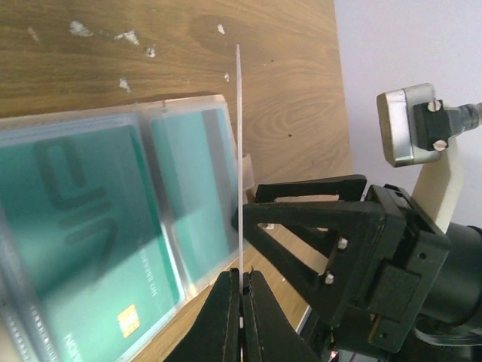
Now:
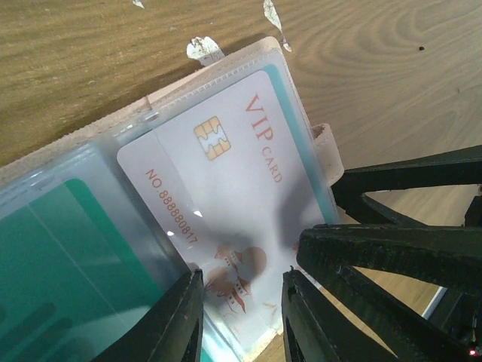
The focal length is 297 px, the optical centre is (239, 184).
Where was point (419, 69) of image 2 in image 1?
[289, 148]
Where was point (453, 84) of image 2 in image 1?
[310, 158]
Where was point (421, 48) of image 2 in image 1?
[290, 135]
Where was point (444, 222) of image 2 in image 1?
[309, 253]
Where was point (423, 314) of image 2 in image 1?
[299, 323]
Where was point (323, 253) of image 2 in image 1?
moved
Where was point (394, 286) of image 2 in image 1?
[278, 300]
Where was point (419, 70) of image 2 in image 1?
[289, 149]
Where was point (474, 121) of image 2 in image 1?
hidden
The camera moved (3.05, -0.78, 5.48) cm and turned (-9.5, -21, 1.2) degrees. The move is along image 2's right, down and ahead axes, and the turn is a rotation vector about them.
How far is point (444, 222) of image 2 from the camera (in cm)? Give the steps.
Match in image 1: (309, 253)
Lens distortion: small
Without the rotation = (309, 253) rotated by (9.5, 21, -1.2) degrees = (439, 207)
Disparity in y = 207 − 222 = -15 px
Pixels from centre = 207 − 184 = 23 px
Depth = (focal length × move down − pixels from centre × move ahead) ÷ disparity = (297 × (-0.78) − 23 × 5.48) ÷ (-15) = (-231.66 − 126.04) ÷ (-15) = -357.7 ÷ (-15) = 23.8 cm
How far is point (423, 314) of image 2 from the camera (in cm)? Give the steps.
Match in image 1: (299, 323)
Lens distortion: small
Without the rotation = (299, 323) rotated by (9.5, 21, -1.2) degrees = (422, 280)
Disparity in y = 280 − 314 = -34 px
Pixels from centre = 280 − 184 = 96 px
Depth = (focal length × move down − pixels from centre × move ahead) ÷ disparity = (297 × (-0.78) − 96 × 5.48) ÷ (-34) = (-231.66 − 526.08) ÷ (-34) = -757.74 ÷ (-34) = 22.3 cm
